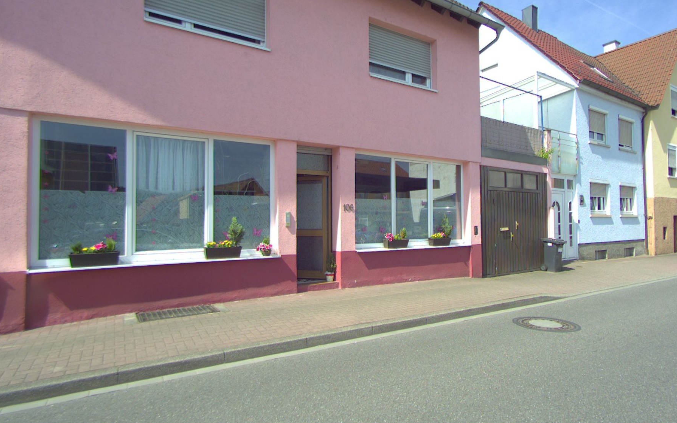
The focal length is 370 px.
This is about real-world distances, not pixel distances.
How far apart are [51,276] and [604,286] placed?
34.4 ft

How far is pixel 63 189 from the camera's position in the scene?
6099mm

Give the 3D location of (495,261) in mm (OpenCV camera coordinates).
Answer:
(4192, 1270, 9937)

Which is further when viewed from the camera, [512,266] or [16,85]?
[512,266]

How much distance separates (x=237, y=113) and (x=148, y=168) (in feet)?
5.37

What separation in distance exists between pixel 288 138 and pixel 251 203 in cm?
130

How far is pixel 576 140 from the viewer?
13.2 metres

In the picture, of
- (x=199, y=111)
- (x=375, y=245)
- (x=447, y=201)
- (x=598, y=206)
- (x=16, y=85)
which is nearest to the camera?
(x=16, y=85)

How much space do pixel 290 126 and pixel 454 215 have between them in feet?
16.0

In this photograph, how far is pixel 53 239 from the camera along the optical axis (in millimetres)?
5146

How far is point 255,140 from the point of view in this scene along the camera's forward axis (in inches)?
261

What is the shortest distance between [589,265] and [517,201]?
3398mm

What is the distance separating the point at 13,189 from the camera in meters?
4.76

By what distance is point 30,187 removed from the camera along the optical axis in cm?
488

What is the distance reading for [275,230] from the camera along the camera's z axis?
22.3 feet

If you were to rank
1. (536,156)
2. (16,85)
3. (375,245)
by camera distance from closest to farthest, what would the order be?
(16,85)
(375,245)
(536,156)

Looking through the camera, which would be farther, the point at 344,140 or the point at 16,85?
the point at 344,140

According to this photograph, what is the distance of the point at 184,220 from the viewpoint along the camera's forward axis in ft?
20.0

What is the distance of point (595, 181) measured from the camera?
14.1m

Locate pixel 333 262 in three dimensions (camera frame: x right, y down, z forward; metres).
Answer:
(-0.10, 0.99, 7.54)

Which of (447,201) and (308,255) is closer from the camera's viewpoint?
(308,255)

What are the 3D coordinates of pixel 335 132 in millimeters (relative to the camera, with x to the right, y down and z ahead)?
(-60, -1481, 7253)

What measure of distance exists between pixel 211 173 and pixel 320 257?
3044 millimetres
